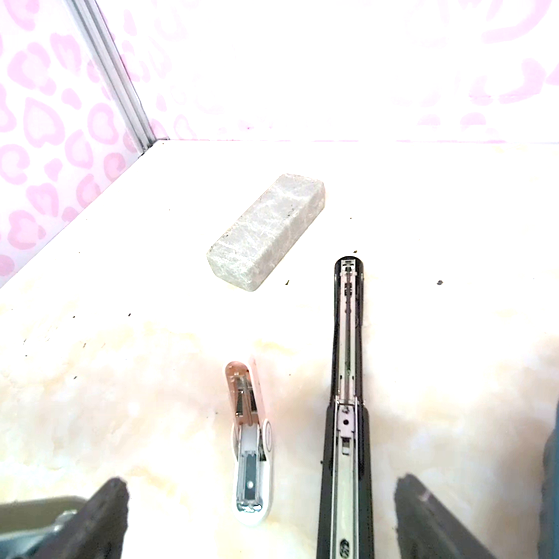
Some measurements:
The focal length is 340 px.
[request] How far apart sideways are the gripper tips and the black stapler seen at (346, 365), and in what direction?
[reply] right by 72 mm
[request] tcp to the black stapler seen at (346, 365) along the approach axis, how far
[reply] 156 mm
